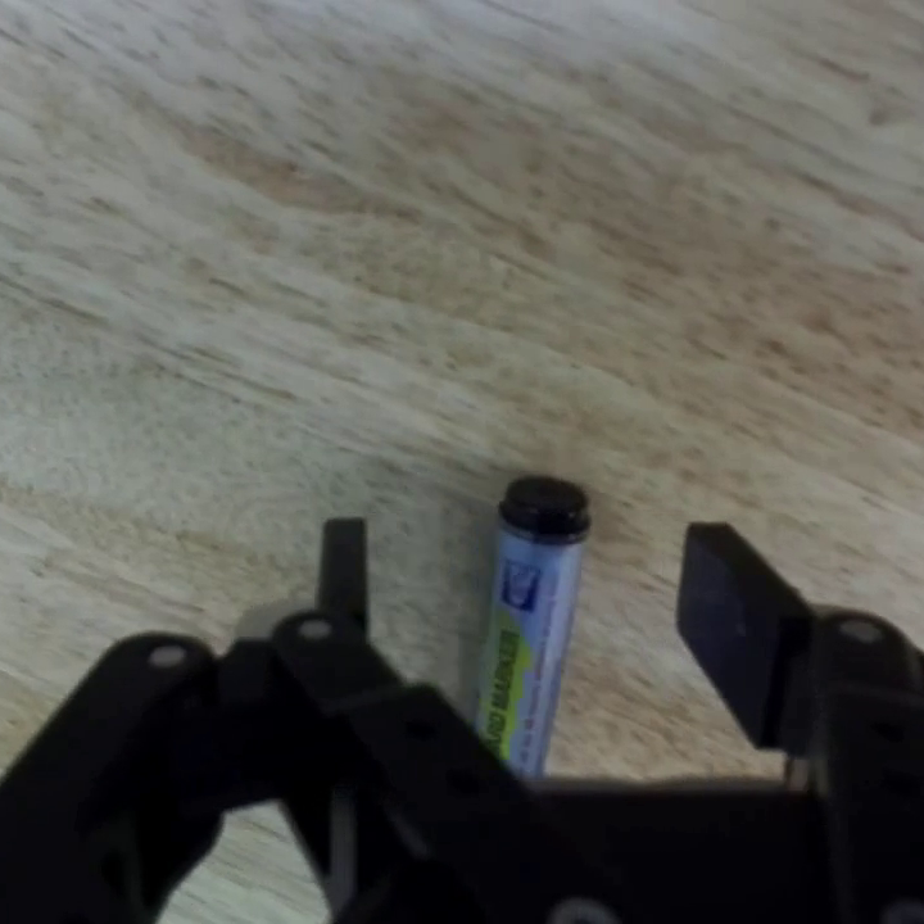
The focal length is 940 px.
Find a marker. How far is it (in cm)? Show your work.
Location: (546, 502)
Opposite edges: (491, 618), (569, 632)
Span in the image = √((569 − 491)² + (632 − 618)²) = 79 px
True span ≈ 1.7 cm
Distance from the camera = focal length × true span / span in the image = 940 × 1.7 / 79 = 20.2 cm
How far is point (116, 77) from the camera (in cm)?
18.2
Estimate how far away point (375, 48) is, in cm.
17.1
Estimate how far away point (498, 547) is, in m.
0.196
